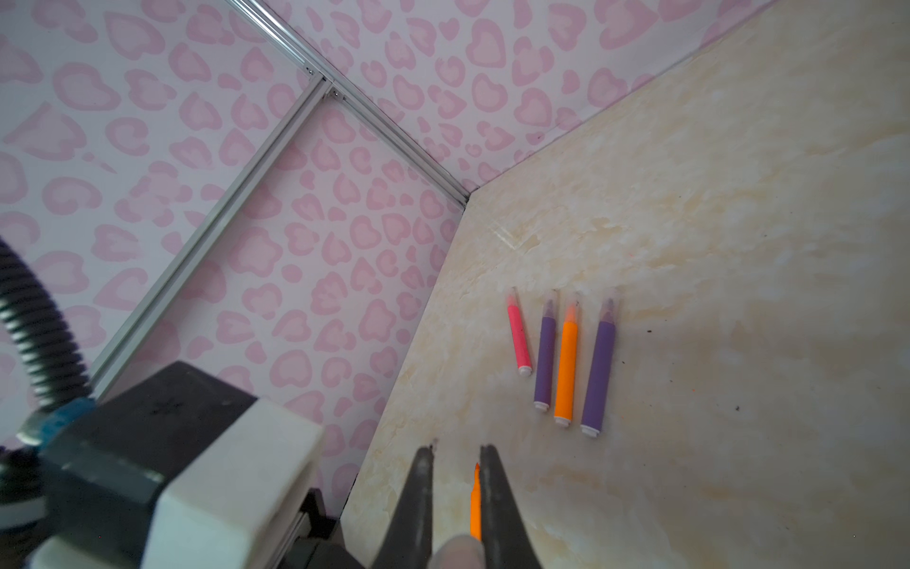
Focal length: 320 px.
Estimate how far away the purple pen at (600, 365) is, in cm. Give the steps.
Actual span ≈ 12.4 cm
Endpoints: (590, 436), (610, 298)
Apparent span = √((610 − 590)² + (436 − 298)²) = 139 px
Depth = focal length × actual span ÷ apparent span = 320 × 12.4 ÷ 139 = 28.5 cm
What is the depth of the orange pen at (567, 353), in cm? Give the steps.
Actual span ≈ 12.9 cm
Endpoints: (562, 426), (571, 299)
Apparent span = √((571 − 562)² + (426 − 299)²) = 127 px
Depth = focal length × actual span ÷ apparent span = 320 × 12.9 ÷ 127 = 32.5 cm
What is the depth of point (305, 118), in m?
0.63
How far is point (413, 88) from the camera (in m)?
0.65
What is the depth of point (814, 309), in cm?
20.5
